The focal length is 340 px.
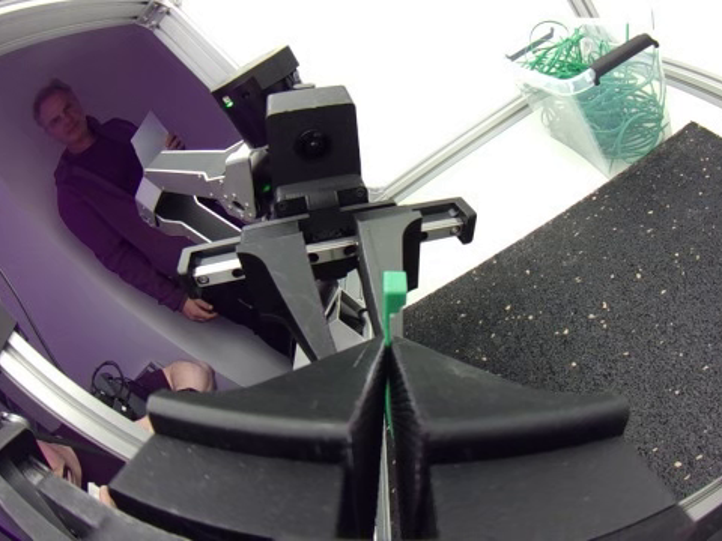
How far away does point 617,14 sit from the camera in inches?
15.39

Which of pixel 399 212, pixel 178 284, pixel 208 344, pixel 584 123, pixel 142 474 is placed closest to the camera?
pixel 142 474

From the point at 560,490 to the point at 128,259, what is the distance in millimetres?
1364

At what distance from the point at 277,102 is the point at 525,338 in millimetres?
329

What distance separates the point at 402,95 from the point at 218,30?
44.4cm

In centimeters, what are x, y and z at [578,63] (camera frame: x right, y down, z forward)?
(33.0, -32.0, 37.7)

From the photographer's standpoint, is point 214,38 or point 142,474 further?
point 214,38

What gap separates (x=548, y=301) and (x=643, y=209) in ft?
0.552

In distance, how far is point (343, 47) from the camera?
60.3 centimetres

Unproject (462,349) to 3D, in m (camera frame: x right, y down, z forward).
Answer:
(0.120, 0.096, 0.391)

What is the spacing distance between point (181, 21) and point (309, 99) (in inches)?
26.64

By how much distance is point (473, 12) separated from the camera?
53.5 cm

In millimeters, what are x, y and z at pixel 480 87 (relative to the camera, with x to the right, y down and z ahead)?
(257, -403, 643)

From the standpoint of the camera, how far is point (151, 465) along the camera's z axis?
0.031 meters

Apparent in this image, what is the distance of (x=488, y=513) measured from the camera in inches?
1.07

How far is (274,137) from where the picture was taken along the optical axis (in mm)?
149

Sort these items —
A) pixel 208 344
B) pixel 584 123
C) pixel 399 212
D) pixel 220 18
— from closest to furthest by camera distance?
1. pixel 399 212
2. pixel 584 123
3. pixel 220 18
4. pixel 208 344

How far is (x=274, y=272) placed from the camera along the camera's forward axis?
139 millimetres

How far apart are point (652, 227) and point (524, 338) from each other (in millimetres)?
200

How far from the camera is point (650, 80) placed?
10.32 inches

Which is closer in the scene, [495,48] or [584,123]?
[584,123]

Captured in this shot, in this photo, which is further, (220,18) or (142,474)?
(220,18)

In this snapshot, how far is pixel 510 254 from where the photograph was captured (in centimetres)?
42.7
